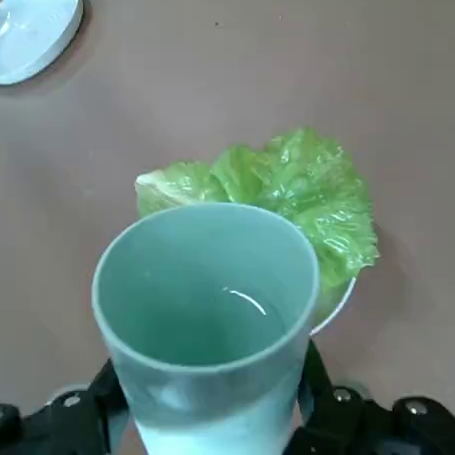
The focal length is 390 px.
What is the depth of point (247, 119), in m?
0.349
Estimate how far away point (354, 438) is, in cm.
8.7
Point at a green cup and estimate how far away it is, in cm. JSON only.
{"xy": [204, 316], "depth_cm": 16.3}
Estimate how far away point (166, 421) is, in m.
0.106
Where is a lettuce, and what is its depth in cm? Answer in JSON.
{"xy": [300, 188], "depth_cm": 24.4}
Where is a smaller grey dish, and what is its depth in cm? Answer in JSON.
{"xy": [339, 299], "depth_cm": 22.0}
